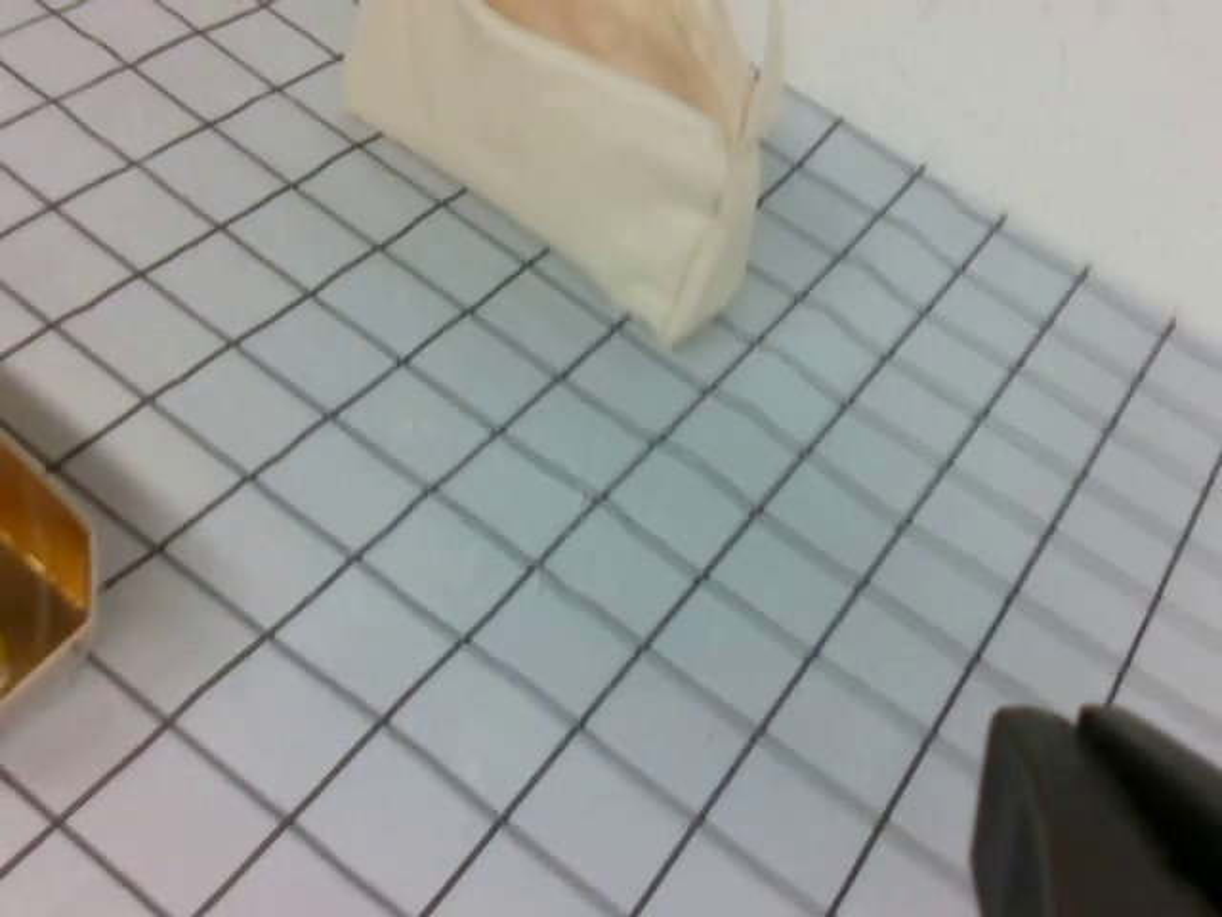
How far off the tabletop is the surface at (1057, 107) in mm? about 63 mm
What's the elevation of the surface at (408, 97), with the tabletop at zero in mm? about 39 mm
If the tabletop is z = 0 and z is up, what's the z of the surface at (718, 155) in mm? about 95 mm
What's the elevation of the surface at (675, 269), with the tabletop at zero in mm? about 43 mm
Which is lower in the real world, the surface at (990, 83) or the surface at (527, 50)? the surface at (990, 83)
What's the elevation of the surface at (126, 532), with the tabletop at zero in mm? about 0 mm
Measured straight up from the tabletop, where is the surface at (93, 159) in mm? about 0 mm
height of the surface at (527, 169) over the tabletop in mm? about 48 mm
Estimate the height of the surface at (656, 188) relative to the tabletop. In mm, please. about 72 mm
